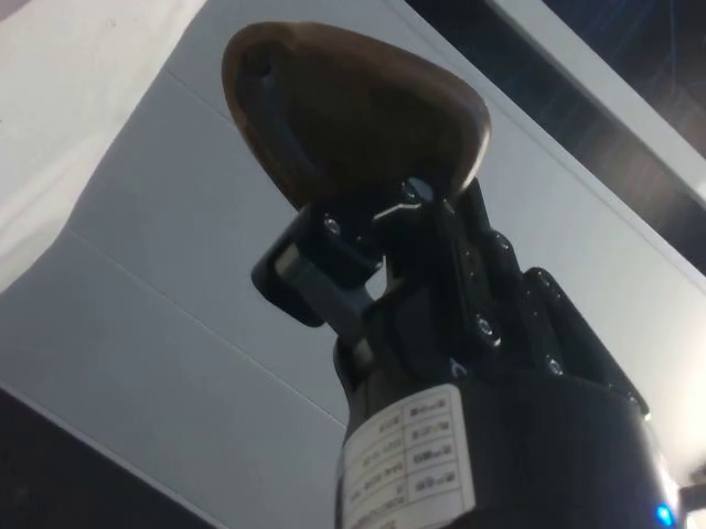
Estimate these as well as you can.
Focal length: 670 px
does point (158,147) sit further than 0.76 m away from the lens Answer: yes
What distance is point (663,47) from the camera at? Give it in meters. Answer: 2.538 m
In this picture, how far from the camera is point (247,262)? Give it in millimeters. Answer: 1520 mm
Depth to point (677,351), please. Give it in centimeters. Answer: 166.6 cm
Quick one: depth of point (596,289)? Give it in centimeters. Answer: 159.3 cm
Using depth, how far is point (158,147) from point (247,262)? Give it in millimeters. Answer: 312 mm
